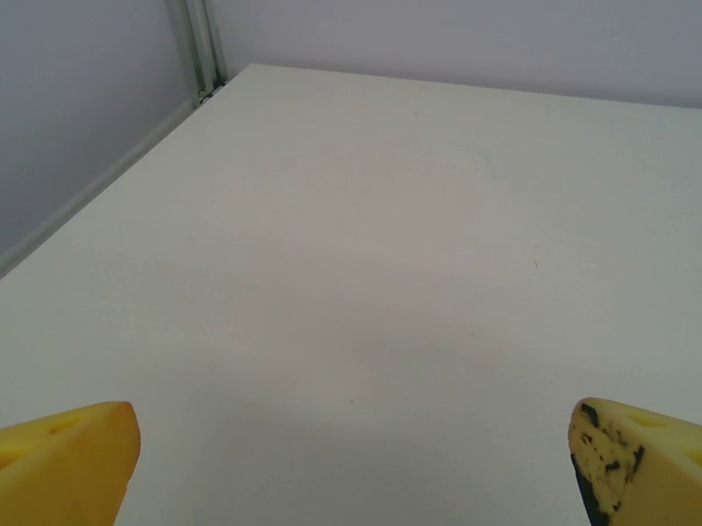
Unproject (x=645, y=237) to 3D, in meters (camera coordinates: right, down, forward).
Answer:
(0.179, -0.015, 0.256)

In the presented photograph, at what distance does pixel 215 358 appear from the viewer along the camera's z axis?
0.651ft

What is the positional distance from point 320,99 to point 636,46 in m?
0.28

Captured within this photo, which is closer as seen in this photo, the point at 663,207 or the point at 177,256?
the point at 177,256

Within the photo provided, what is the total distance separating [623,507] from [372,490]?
0.10m

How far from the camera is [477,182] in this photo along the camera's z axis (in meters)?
0.30

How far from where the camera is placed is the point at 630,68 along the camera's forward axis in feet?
1.25

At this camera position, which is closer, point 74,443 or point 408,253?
point 74,443

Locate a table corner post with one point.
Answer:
[197, 44]

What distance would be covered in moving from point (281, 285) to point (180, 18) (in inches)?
13.91

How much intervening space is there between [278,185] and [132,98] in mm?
201

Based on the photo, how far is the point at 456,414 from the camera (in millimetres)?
178

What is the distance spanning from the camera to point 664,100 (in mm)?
388

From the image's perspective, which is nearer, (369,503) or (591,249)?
(369,503)

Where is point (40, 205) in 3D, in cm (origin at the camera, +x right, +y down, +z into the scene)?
(-23.2, -4.4, 32.2)

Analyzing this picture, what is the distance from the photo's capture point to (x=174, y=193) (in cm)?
29.1

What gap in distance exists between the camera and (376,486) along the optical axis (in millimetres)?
159

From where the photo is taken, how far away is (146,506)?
0.15 m
